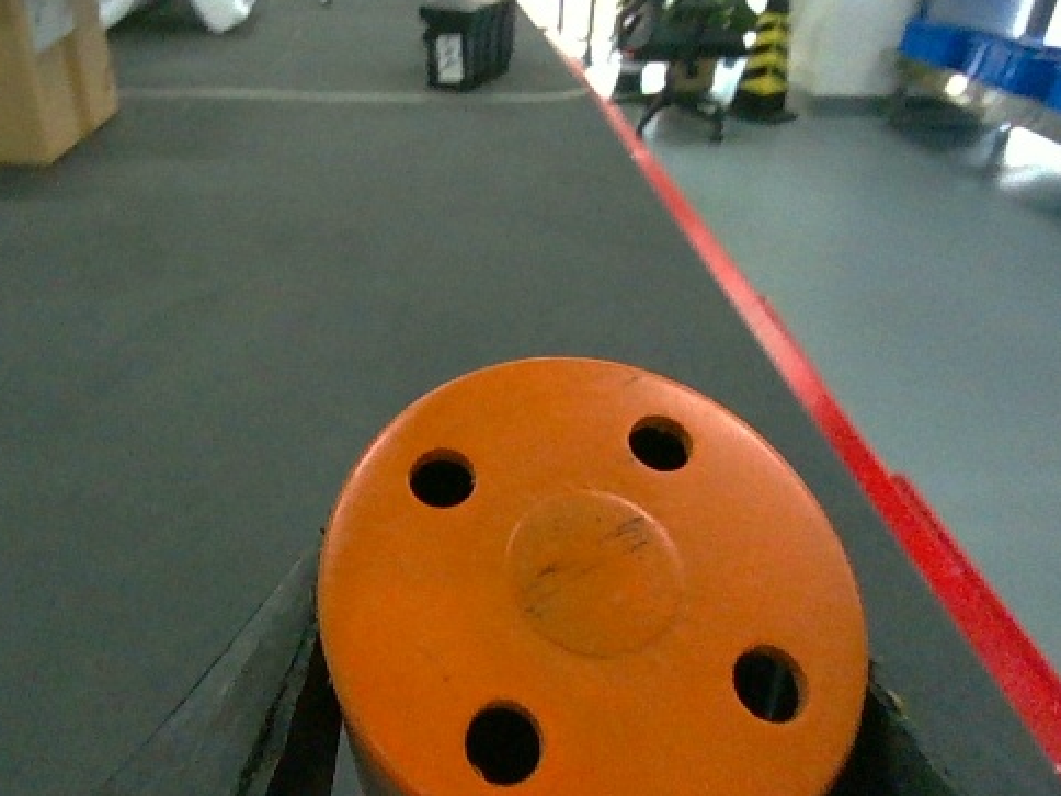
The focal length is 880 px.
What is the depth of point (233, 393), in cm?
66.9
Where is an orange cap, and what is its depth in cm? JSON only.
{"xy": [592, 608], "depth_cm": 6.9}
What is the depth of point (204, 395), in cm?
66.5
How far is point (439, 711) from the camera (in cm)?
6.6
